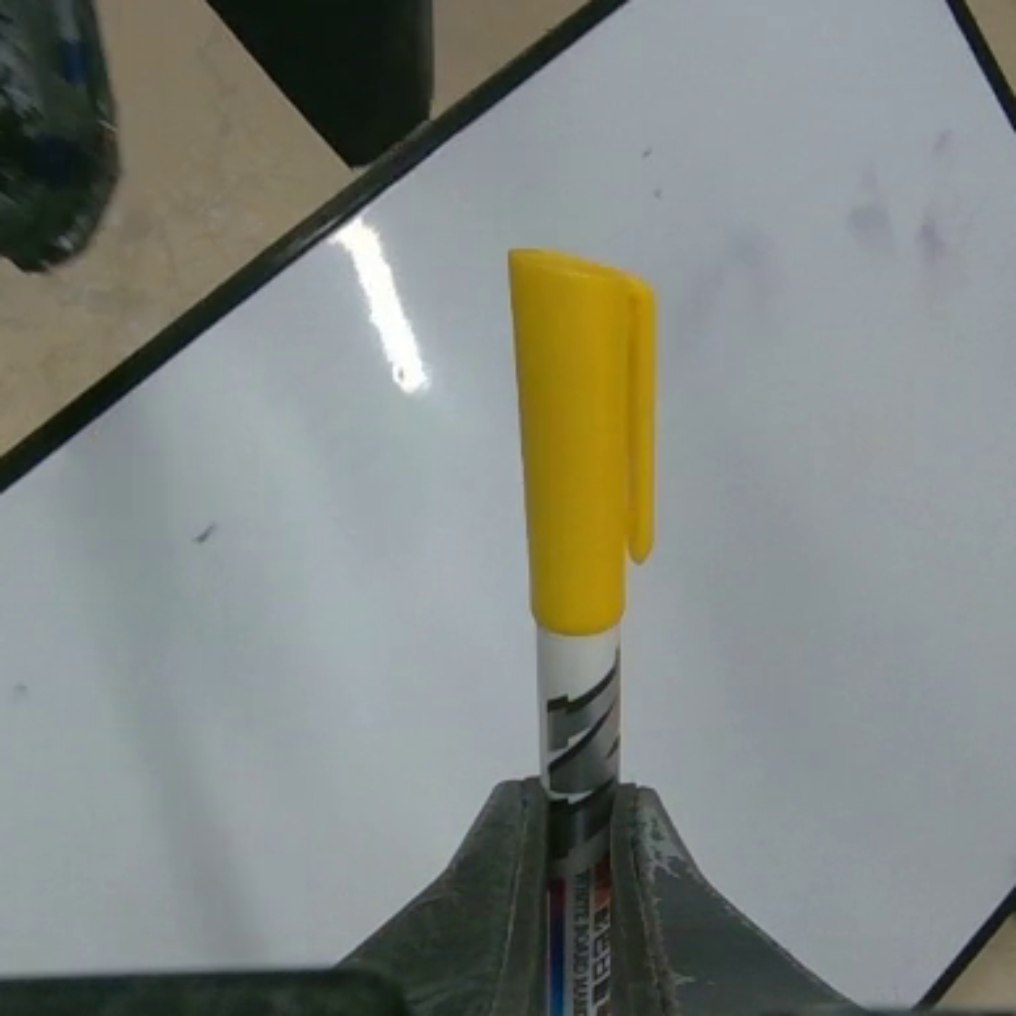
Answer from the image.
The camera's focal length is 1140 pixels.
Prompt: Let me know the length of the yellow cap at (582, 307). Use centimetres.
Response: That's around 4 cm.

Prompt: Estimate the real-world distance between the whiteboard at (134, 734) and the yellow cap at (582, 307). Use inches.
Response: Looks like 7 in.

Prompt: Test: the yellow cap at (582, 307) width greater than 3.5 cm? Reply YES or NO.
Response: NO

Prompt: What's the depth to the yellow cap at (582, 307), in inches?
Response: 4 in or so.

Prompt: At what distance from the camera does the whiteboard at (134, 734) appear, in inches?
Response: About 10 in from the camera.

